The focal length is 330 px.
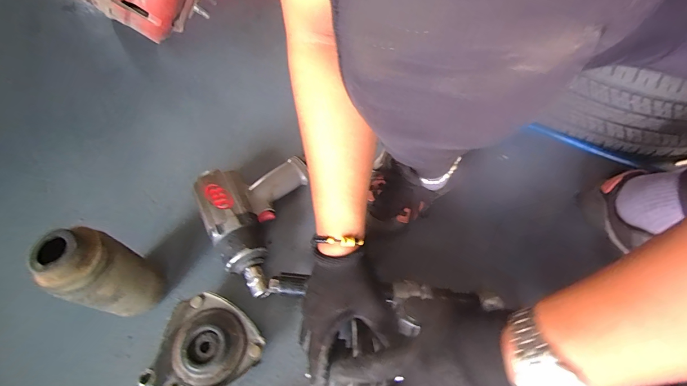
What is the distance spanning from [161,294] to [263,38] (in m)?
0.64

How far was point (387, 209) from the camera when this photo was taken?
0.50m

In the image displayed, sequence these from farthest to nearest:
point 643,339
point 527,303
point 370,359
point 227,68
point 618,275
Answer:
point 227,68
point 527,303
point 370,359
point 618,275
point 643,339

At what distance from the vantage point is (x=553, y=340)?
0.23m

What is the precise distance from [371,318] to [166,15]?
0.46 metres

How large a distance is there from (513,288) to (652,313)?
31.9 centimetres

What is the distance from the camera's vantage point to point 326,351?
1.141 feet

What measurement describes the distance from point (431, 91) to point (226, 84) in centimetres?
70.0

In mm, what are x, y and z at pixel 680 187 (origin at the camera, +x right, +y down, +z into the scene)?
(416, -7, 412)

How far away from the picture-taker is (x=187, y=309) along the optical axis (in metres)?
0.44

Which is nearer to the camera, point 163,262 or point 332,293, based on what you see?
point 332,293

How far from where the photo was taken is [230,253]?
0.45m

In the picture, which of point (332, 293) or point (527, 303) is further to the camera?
point (527, 303)

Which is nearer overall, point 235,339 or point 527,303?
point 235,339

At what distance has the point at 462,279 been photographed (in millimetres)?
514

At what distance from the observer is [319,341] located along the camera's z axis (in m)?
0.35

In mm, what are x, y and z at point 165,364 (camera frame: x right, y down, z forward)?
(-217, 209, 407)

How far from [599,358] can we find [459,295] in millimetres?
249

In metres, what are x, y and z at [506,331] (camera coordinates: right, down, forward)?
(0.122, 0.104, 0.250)

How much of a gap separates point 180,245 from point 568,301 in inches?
19.90

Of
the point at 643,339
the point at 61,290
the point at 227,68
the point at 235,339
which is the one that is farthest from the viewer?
the point at 227,68

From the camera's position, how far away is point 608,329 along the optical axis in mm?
208

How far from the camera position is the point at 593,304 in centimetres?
22.1
